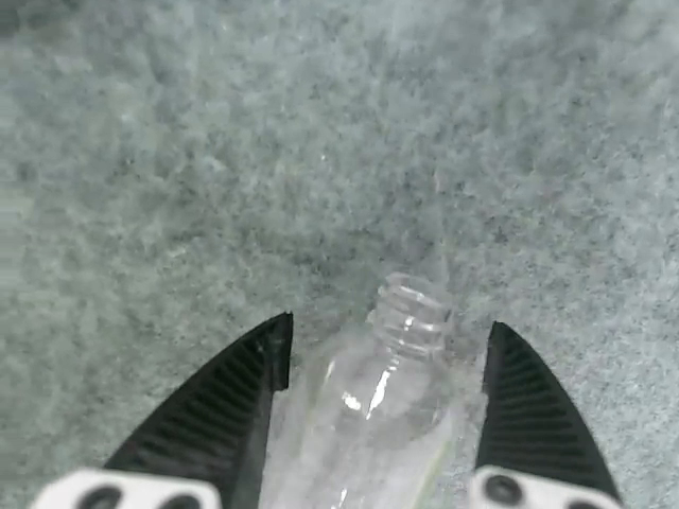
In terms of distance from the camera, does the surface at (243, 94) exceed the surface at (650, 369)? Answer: no
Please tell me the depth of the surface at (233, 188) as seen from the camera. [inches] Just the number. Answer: 4.8
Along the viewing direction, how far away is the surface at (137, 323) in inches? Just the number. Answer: 5.1
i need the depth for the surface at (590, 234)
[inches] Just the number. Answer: 5.7
